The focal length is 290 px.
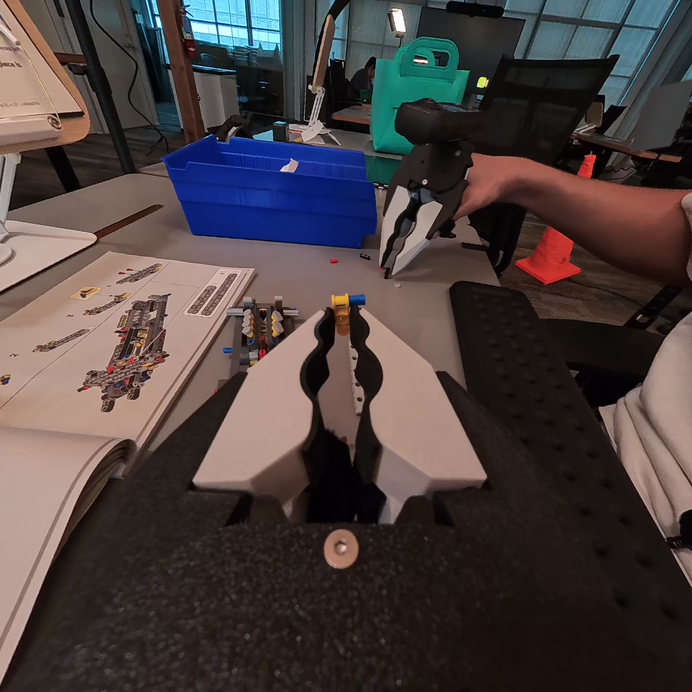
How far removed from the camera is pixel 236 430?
0.076 meters

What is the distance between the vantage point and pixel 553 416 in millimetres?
232

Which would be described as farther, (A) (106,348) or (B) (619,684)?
(A) (106,348)

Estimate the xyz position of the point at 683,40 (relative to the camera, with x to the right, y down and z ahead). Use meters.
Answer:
(4.733, -4.298, 4.098)

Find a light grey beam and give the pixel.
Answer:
[355, 378]

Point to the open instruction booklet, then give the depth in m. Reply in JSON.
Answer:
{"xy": [111, 337], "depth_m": 0.272}

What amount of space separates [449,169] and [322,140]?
43.56 inches

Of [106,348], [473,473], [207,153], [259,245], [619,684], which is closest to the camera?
[619,684]

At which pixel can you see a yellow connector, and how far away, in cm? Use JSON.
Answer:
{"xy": [341, 311], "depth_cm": 14.1}

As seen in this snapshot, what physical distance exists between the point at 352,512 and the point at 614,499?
16.9 centimetres

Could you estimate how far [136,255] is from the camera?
390mm

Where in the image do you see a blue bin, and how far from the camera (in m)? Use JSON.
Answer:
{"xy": [273, 194], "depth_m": 0.406}

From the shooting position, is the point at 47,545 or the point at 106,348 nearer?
the point at 47,545

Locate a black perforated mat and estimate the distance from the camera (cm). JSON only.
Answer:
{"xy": [525, 412], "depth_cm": 23.3}

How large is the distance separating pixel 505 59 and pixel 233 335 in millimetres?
1462

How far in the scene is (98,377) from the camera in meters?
0.236

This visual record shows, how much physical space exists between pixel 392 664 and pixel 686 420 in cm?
32.2

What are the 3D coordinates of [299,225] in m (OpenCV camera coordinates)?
(-0.071, -0.183, 0.441)

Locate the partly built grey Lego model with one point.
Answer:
(261, 329)

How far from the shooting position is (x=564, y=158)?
361.4 cm

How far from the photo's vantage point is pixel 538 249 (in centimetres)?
201.1

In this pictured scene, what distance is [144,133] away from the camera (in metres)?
4.076

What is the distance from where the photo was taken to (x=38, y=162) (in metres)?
2.713
